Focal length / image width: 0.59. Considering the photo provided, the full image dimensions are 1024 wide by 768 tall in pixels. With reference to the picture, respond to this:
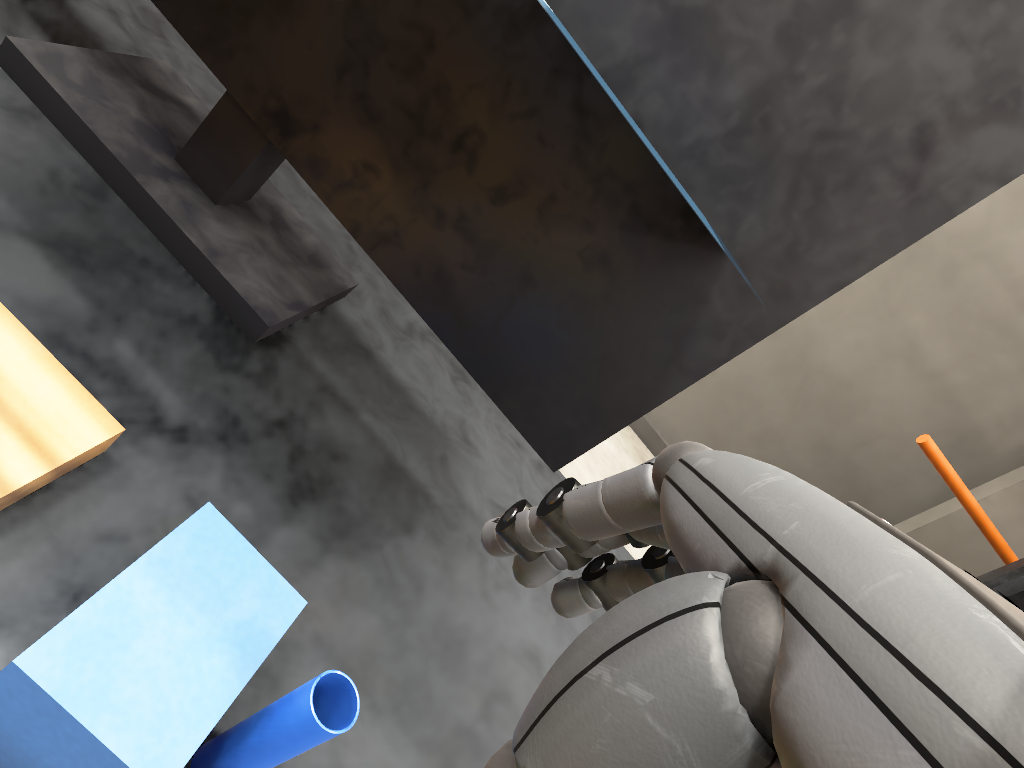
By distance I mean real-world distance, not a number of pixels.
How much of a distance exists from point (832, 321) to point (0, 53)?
4.148 meters

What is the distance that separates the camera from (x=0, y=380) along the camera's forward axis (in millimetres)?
382

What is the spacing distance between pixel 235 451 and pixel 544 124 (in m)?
0.390

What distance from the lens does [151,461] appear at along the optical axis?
462 mm

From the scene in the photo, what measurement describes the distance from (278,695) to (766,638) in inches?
17.91

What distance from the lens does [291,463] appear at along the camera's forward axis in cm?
56.7

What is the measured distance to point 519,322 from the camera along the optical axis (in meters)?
0.617

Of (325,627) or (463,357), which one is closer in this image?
(325,627)

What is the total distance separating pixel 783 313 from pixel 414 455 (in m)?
0.421

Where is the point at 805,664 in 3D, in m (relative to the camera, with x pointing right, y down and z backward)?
(0.031, 0.029, -0.064)

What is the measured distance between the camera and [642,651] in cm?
7.4

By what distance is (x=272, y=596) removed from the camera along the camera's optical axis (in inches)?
15.10

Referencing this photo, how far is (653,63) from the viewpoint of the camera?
51.0 centimetres

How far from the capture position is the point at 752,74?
49.8cm

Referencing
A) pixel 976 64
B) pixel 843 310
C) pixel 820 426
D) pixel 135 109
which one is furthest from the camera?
pixel 820 426

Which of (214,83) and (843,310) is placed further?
(843,310)

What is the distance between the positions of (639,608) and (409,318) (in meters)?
0.848

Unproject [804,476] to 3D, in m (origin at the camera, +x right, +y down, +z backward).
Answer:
(2.033, 0.643, -4.294)

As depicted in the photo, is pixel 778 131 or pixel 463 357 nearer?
pixel 778 131

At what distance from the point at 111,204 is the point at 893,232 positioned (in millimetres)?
698

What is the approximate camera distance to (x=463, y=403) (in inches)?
34.71

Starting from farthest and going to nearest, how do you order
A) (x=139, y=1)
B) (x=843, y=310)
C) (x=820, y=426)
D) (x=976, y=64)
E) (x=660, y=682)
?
(x=820, y=426)
(x=843, y=310)
(x=139, y=1)
(x=976, y=64)
(x=660, y=682)

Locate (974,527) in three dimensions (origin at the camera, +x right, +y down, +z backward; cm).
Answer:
(292.9, 90.9, -391.3)
